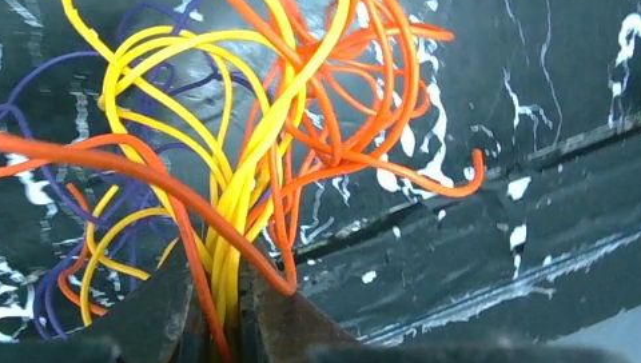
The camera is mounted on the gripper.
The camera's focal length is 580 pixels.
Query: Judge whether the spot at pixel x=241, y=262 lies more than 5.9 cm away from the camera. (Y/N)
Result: Y
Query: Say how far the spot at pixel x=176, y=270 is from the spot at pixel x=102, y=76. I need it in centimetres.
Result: Close to 15 cm.
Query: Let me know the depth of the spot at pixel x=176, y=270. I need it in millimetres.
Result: The camera is 109 mm from the spot at pixel x=176, y=270.
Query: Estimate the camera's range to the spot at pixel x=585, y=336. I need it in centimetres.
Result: About 39 cm.
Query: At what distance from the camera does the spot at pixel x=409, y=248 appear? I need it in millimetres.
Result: It's about 324 mm away.
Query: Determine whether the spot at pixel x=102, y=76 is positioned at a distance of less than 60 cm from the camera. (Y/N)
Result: Y
